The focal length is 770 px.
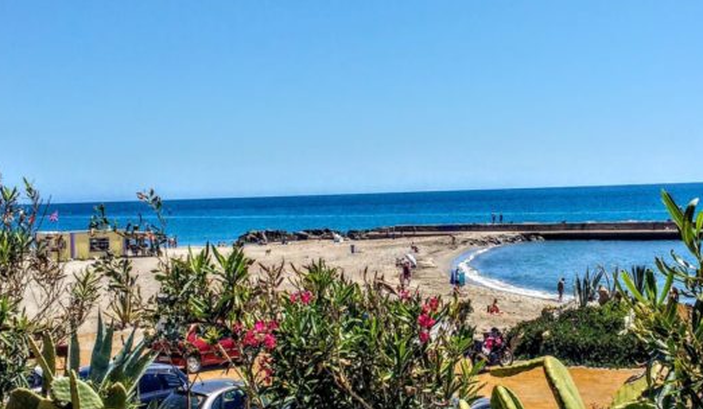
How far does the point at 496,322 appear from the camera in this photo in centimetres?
2776

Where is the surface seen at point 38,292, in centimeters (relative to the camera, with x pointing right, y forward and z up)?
(-1365, 3586, -384)

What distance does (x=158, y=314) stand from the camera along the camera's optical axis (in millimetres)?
7533

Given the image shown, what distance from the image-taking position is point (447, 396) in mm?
6088

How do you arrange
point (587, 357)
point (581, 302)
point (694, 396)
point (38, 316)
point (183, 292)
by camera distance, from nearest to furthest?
point (694, 396) → point (183, 292) → point (38, 316) → point (587, 357) → point (581, 302)

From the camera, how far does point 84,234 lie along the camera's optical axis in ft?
148

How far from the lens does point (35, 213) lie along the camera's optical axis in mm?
12551

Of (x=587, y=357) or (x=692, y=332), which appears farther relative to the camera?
(x=587, y=357)

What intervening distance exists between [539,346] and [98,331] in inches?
533

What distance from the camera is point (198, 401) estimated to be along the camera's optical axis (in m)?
12.8

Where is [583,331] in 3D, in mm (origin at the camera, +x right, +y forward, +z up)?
(6475, 20943, -3556)

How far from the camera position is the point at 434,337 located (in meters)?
6.31

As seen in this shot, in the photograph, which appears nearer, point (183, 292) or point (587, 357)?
point (183, 292)

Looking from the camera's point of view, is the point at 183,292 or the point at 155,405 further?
the point at 155,405

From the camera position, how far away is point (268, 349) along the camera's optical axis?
6317 mm

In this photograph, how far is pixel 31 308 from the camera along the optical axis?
100ft

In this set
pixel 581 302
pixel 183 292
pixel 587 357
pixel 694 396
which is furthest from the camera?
pixel 581 302

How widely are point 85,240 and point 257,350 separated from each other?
41.0m

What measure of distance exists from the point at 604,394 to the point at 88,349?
13.9 metres

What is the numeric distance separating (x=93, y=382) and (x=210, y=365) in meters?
9.07

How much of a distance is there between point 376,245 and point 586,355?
172 ft

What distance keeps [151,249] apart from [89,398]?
177 cm

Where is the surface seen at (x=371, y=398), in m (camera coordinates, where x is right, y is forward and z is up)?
(0.17, 6.29, -1.57)
